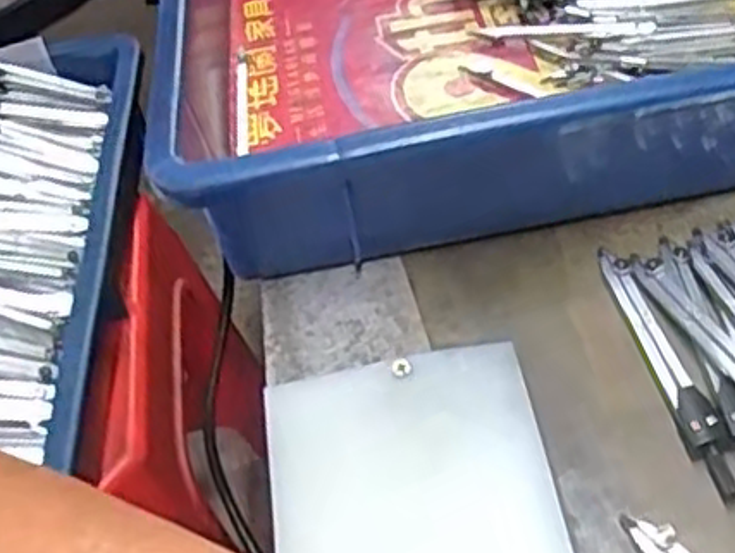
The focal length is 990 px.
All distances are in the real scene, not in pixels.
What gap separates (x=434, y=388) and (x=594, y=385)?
0.194ft

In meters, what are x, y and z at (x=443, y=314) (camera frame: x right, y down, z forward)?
(0.030, 0.015, 0.393)

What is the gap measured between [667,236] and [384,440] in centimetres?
14.4

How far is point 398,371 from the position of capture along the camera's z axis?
37.1 centimetres

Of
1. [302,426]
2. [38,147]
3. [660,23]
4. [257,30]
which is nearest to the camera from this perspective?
[302,426]

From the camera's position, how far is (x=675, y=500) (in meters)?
0.330

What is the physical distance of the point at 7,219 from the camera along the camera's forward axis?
2.015ft

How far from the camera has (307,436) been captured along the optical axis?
0.369m

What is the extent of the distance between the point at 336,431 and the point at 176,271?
406 millimetres

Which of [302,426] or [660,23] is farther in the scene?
[660,23]

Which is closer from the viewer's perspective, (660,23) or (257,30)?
(660,23)

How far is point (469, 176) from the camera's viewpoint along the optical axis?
14.99 inches

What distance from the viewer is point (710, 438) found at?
13.17 inches

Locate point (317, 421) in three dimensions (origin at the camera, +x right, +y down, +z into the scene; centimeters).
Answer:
(-1.7, 5.1, 37.0)

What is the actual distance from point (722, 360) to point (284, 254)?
0.576 feet

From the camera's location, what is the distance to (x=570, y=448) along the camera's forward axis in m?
0.349

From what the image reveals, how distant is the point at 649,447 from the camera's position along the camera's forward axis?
342 millimetres

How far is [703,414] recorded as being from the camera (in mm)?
338

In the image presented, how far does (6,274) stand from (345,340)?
27.1 cm

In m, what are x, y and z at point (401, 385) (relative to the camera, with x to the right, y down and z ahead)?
(0.013, 0.039, 0.368)

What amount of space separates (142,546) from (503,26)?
325 millimetres

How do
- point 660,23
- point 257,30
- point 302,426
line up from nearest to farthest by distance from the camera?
point 302,426, point 660,23, point 257,30
